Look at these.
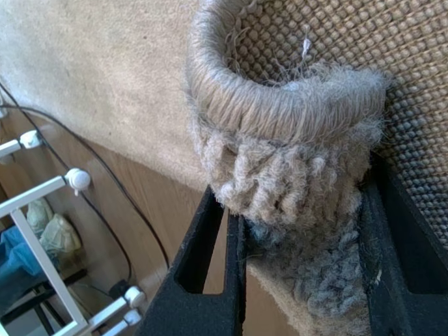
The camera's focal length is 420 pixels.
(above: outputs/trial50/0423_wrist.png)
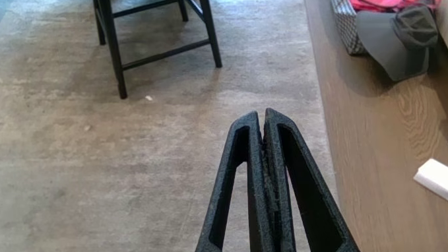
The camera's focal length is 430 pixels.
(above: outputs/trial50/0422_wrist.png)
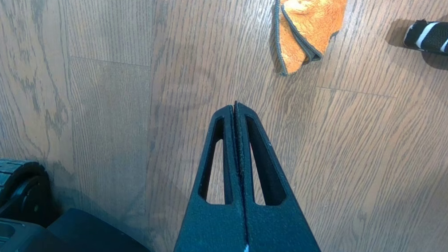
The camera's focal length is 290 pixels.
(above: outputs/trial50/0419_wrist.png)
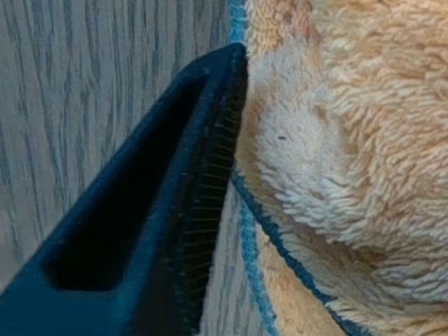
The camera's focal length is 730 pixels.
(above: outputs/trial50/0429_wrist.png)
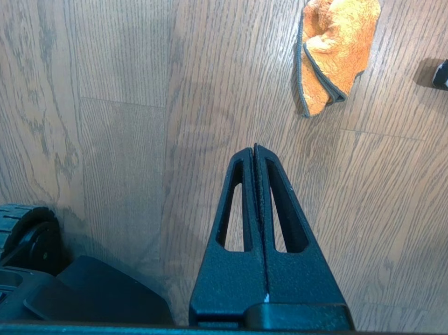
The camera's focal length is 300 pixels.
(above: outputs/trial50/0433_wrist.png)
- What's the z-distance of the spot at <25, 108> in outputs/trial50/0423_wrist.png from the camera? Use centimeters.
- Approx. 109.8cm.
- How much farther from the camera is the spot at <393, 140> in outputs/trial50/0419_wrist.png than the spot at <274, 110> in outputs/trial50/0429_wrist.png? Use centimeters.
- 35.5cm.
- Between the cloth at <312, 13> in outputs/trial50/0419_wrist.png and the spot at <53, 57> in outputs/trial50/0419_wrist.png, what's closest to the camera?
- The cloth at <312, 13> in outputs/trial50/0419_wrist.png.
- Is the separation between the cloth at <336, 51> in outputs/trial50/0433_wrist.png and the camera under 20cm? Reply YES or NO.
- NO.
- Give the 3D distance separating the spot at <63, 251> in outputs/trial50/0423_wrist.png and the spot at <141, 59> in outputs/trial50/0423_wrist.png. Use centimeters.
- Approx. 108.0cm.
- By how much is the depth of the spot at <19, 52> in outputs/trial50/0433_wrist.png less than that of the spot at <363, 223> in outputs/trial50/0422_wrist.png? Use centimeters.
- 79.5cm.
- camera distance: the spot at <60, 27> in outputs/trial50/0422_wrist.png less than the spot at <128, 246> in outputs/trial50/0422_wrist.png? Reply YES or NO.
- NO.
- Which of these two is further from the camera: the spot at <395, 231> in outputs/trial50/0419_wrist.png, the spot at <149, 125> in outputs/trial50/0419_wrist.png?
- The spot at <395, 231> in outputs/trial50/0419_wrist.png.
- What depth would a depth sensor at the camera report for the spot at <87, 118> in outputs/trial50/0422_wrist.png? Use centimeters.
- Approx. 155.8cm.
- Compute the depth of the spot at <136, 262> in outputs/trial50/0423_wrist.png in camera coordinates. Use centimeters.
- Approx. 102.9cm.
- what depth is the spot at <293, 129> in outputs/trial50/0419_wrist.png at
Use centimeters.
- Approx. 46.0cm.
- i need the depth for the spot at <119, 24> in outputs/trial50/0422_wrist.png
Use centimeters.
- Approx. 194.4cm.
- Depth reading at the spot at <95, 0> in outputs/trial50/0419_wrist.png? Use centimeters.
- Approx. 39.0cm.
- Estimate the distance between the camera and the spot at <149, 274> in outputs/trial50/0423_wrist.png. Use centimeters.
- Approx. 101.5cm.
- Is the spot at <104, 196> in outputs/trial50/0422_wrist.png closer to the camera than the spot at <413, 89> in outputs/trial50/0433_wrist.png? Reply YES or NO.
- NO.
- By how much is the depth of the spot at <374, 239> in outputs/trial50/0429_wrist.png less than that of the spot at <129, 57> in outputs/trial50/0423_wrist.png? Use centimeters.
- 42.9cm.
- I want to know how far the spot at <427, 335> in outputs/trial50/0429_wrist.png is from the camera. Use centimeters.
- Approx. 12.4cm.
